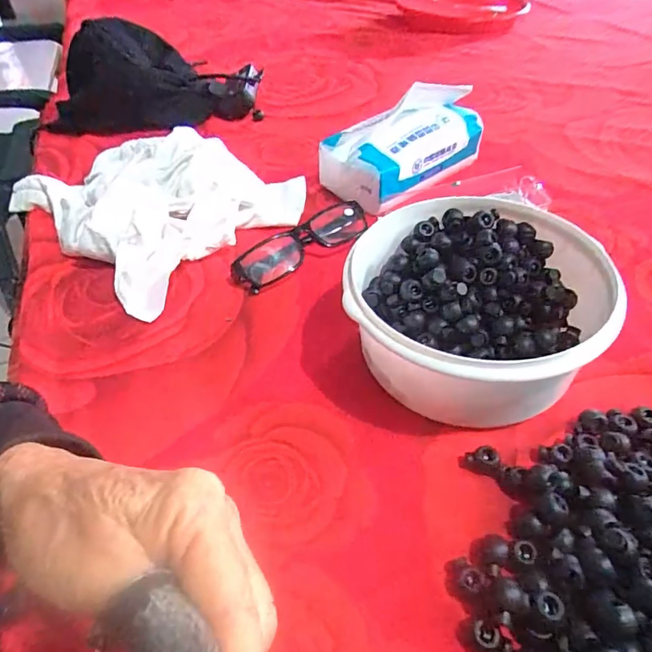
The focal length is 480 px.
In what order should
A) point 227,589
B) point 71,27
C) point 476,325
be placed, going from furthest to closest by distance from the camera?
point 71,27 > point 476,325 > point 227,589

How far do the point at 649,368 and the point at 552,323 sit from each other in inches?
2.89

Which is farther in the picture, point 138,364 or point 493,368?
point 138,364

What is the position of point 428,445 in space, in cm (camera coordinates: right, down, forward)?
(6.4, 7.4, 30.0)

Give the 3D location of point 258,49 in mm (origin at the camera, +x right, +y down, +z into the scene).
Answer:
(-123, -505, 878)

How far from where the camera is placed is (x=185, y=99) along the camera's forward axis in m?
0.671

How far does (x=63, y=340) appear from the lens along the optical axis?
38.2 centimetres

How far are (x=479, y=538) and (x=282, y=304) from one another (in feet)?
0.741

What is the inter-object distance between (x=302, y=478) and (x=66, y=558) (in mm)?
147

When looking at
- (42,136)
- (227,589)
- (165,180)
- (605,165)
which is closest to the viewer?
(227,589)

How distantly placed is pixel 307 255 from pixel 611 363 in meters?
0.256

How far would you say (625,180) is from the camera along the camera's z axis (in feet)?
1.637

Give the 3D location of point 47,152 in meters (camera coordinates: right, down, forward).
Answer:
(-0.350, -0.218, 0.611)

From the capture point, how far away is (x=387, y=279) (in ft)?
1.118

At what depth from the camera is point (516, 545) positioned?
0.248m

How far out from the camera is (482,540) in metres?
0.253

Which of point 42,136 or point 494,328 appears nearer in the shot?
point 494,328

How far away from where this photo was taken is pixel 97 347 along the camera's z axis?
37.4 cm

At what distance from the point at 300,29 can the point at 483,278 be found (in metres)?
0.893

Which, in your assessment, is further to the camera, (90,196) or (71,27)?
(71,27)

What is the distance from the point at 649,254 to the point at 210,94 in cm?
56.7

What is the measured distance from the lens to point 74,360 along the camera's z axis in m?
0.364

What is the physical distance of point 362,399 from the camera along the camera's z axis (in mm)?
327
